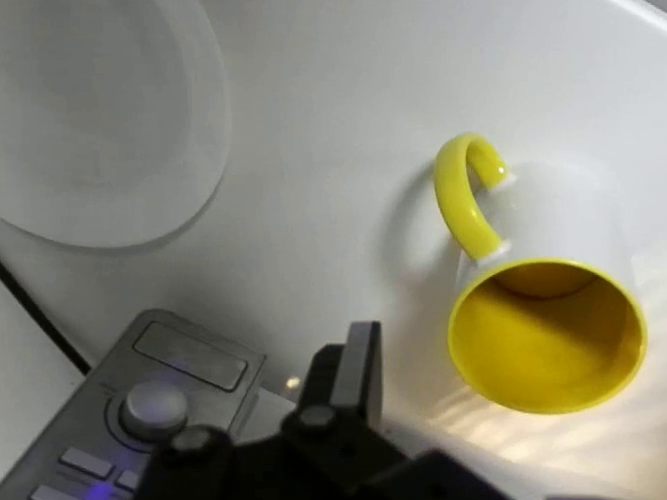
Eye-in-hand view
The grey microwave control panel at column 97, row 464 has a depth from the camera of 0.334 metres.
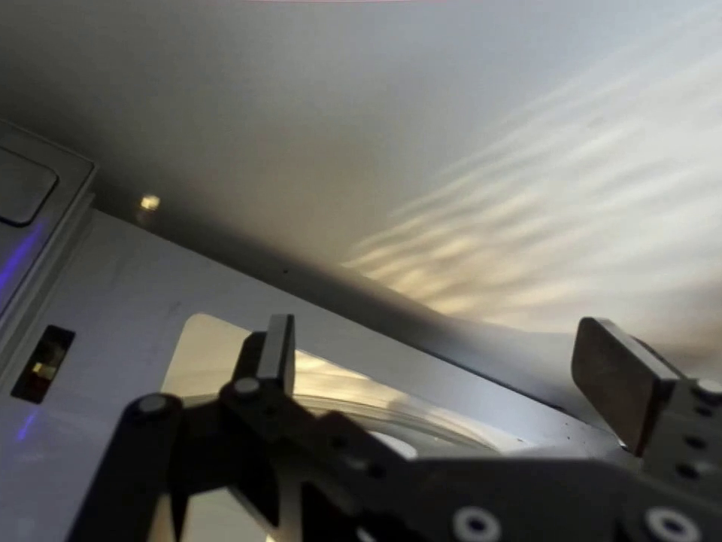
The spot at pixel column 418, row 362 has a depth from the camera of 0.270 metres.
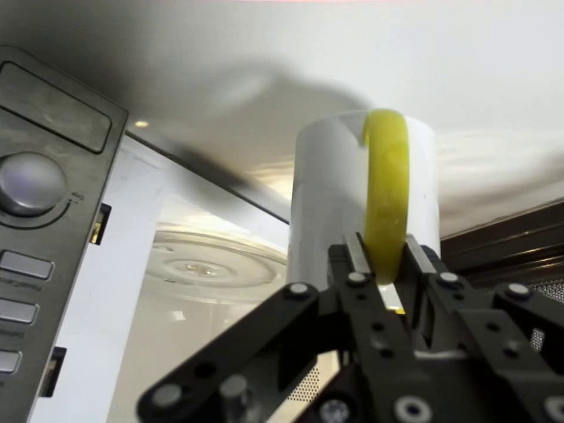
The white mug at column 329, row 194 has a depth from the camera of 0.177 metres.
